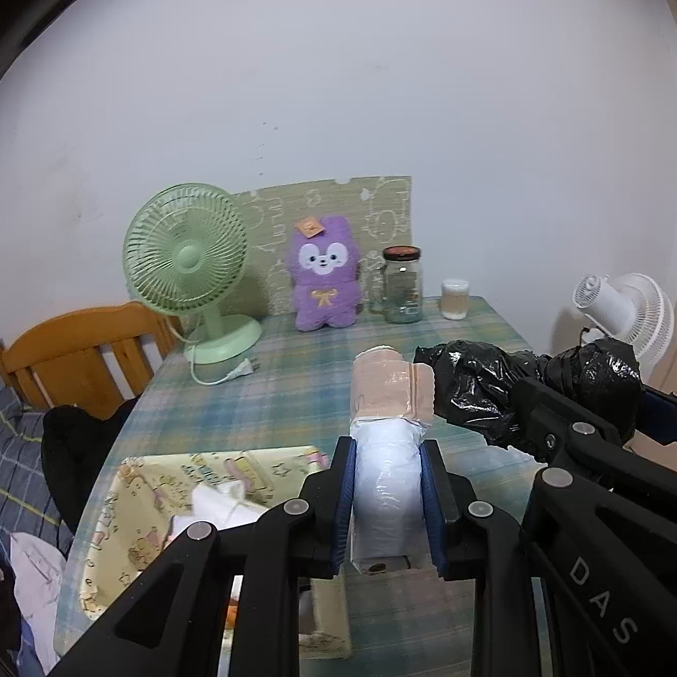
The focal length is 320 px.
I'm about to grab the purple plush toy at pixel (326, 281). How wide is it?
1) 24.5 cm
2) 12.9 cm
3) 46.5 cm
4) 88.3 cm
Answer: 2)
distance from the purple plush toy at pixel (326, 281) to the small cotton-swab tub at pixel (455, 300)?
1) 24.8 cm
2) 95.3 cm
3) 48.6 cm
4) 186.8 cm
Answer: 1)
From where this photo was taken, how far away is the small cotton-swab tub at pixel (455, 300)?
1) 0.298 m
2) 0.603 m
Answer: 2)
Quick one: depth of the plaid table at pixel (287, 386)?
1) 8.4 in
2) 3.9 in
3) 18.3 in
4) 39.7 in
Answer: 3)
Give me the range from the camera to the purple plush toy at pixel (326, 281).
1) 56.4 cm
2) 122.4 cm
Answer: 1)
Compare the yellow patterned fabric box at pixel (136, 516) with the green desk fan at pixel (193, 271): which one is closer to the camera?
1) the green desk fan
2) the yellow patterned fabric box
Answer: 2)
